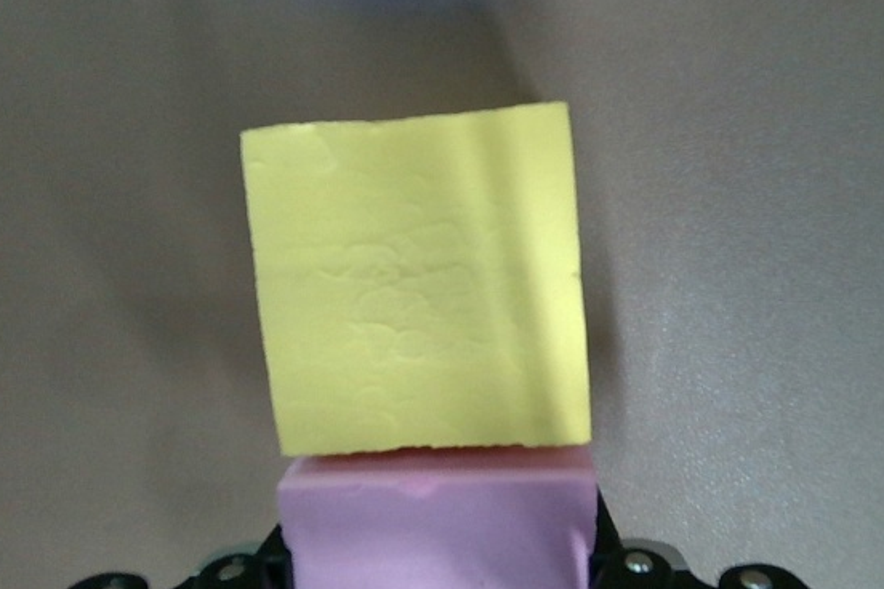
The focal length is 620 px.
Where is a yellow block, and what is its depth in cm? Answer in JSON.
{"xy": [417, 239], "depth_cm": 11.0}
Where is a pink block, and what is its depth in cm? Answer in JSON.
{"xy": [431, 552], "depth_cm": 11.5}
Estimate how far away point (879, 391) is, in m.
0.17
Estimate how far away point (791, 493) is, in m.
0.17
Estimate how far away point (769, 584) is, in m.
0.10
